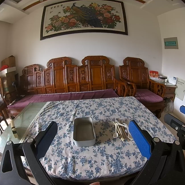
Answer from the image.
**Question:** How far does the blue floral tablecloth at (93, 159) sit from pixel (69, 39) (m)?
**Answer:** 1.795 metres.

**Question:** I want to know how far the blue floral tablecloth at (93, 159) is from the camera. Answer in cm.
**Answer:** 33.3 centimetres.

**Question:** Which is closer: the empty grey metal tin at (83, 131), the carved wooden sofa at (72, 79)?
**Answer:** The empty grey metal tin.

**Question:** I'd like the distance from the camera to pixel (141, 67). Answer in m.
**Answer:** 1.594 metres.

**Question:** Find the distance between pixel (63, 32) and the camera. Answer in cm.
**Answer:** 135.4 centimetres.

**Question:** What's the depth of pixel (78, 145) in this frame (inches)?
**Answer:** 15.9 inches.

